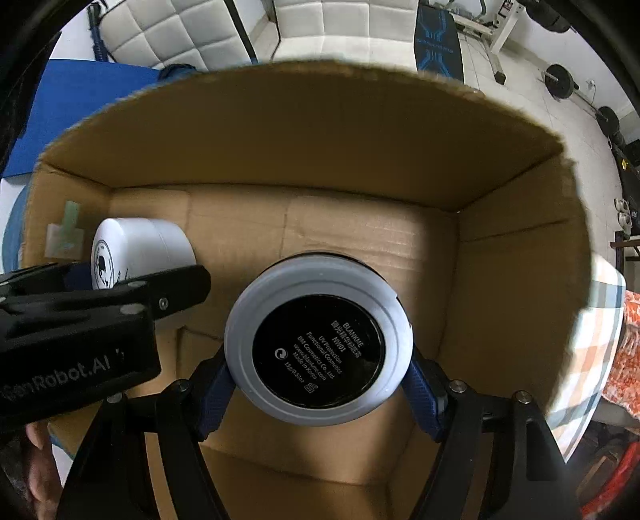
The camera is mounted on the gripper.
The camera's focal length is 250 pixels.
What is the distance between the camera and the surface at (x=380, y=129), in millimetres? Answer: It's about 84 mm away.
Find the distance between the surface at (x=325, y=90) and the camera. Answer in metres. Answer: 0.067 m, roughly.
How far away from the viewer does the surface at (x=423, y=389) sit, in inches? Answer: About 3.0 in from the camera.
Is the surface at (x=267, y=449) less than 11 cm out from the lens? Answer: no
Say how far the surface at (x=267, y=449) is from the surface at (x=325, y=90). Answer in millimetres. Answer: Roughly 238 mm in a straight line.
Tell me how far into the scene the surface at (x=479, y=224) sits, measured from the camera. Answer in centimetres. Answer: It's roughly 11.9 cm from the lens.
